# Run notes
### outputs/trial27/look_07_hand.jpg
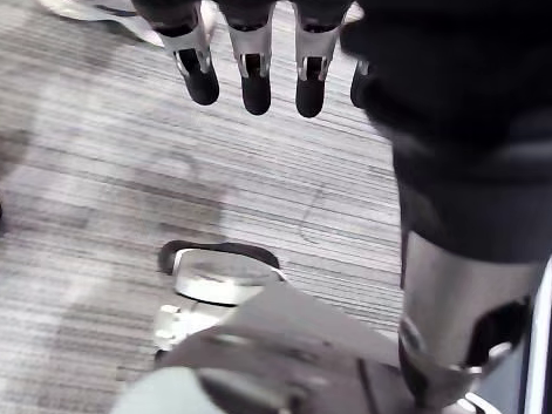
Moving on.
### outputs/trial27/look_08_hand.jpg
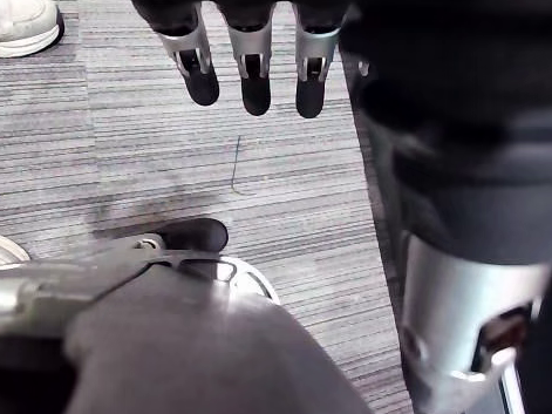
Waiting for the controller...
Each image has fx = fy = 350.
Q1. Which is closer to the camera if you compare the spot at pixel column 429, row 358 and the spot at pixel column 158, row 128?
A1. the spot at pixel column 429, row 358

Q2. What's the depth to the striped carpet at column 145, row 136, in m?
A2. 0.593 m

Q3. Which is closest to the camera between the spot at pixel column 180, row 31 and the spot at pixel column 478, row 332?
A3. the spot at pixel column 478, row 332

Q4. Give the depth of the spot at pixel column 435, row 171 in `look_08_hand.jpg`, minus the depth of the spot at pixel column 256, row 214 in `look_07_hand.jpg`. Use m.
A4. -0.526 m

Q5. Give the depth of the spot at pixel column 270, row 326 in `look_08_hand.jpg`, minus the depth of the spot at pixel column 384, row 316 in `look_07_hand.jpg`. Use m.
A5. -0.464 m

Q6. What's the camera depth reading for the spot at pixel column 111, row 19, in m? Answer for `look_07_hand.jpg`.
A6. 0.579 m

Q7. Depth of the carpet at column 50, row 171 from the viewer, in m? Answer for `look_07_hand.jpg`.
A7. 0.552 m

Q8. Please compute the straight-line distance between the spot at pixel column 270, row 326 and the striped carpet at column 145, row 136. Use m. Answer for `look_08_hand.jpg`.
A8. 0.532 m

